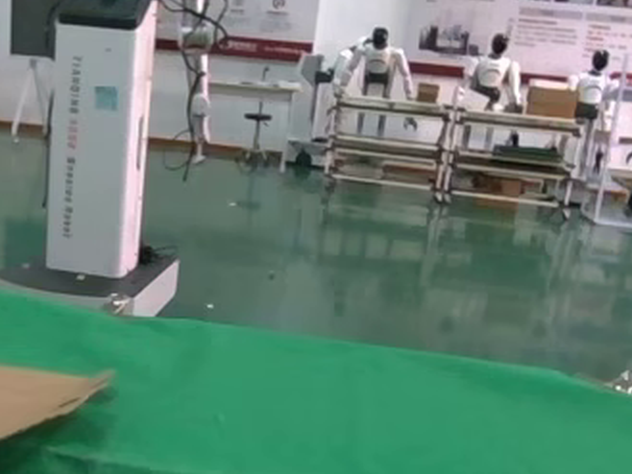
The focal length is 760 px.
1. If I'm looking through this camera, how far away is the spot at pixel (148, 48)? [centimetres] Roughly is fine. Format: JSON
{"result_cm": 254}
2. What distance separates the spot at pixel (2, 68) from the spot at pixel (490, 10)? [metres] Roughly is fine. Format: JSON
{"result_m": 4.43}
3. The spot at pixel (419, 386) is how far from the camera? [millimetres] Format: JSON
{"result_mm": 712}
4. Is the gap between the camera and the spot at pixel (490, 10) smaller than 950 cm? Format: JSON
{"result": true}
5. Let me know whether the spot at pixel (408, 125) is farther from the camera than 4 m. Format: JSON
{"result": true}
